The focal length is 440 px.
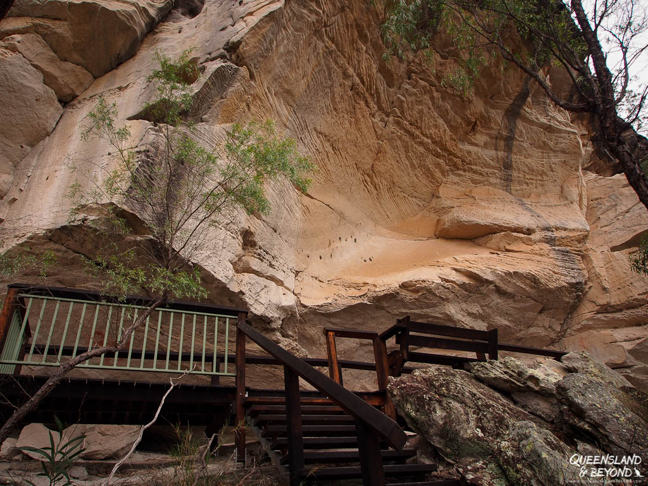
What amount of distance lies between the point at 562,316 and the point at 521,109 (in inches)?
243

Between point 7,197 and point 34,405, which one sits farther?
point 7,197

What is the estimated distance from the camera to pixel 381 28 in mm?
10492

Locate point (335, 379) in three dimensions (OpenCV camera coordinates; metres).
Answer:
(0.12, 1.38, 4.47)

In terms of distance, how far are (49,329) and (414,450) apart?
17.2ft

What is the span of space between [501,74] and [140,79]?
9.25 metres

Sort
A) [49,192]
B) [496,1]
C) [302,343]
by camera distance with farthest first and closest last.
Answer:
1. [496,1]
2. [302,343]
3. [49,192]

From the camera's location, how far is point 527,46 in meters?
12.1

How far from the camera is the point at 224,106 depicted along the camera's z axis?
805cm

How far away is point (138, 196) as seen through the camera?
5.93 metres

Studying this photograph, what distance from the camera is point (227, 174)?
554 centimetres

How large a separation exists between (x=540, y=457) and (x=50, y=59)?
9984 millimetres

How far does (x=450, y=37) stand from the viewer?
11578 millimetres

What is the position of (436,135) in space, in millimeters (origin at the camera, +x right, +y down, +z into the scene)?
(3049, -2912, 11977)

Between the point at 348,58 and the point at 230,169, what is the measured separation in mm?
6163

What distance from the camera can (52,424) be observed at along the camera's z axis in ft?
20.9

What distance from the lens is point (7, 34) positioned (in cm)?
818

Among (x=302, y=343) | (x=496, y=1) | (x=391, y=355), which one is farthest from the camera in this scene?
(x=496, y=1)

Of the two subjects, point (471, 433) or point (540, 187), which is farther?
point (540, 187)

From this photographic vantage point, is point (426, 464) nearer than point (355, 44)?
Yes

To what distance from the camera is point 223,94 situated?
26.5 ft

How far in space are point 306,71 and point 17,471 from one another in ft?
27.6

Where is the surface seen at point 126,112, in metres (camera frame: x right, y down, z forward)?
(-3.44, -2.27, 7.68)
